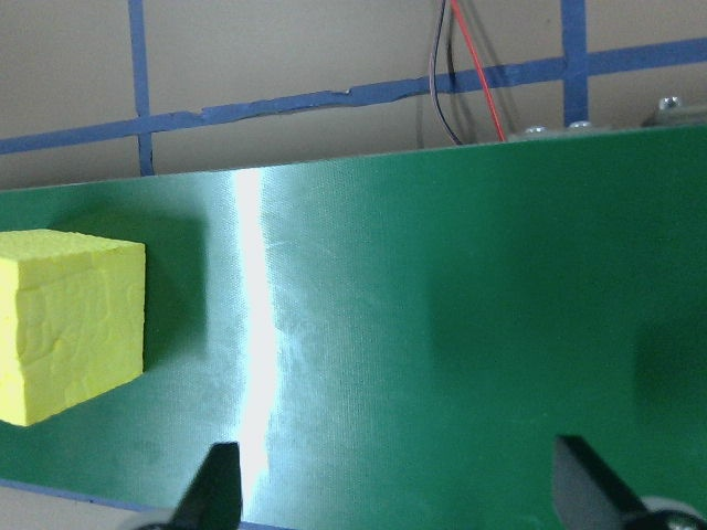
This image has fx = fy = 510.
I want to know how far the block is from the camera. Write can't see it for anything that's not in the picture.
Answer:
0.196m
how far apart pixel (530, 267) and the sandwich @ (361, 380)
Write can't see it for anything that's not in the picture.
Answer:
can't see it
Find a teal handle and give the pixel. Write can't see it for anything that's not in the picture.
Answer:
can't see it
